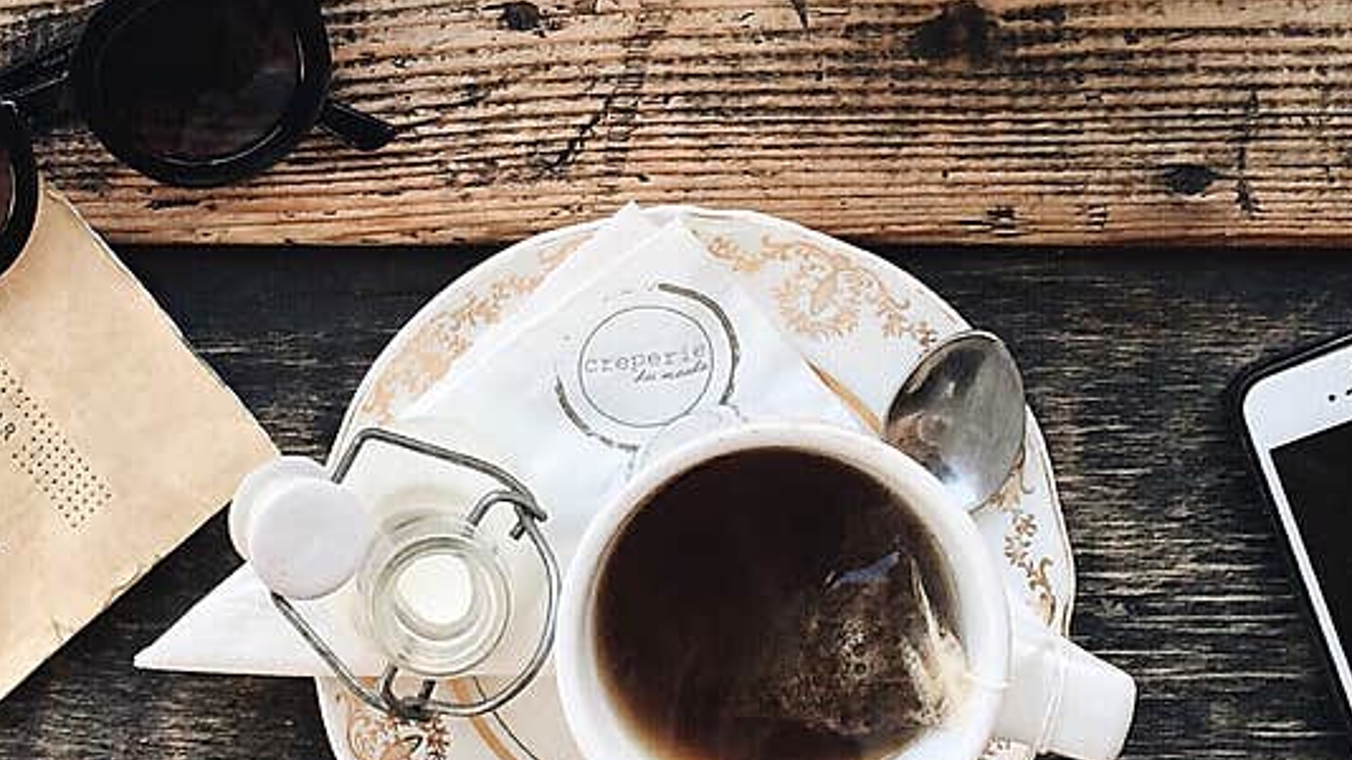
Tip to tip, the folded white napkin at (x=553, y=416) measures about 15.8 cm.
